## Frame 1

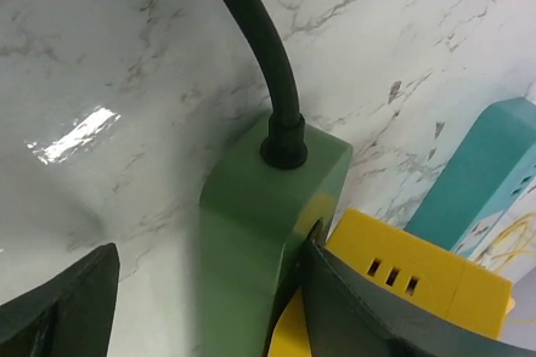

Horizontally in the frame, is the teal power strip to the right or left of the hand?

right

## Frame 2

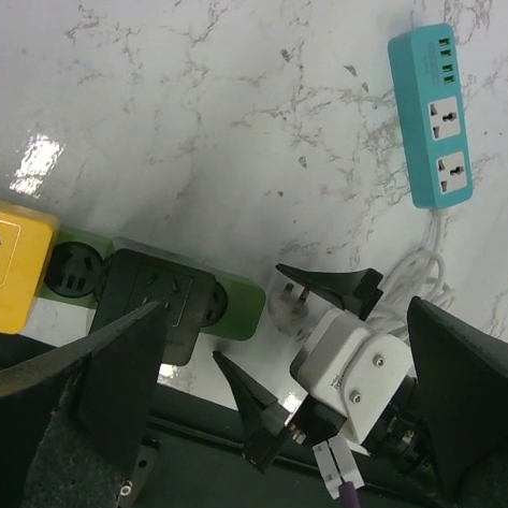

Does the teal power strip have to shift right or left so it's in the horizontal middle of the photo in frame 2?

left

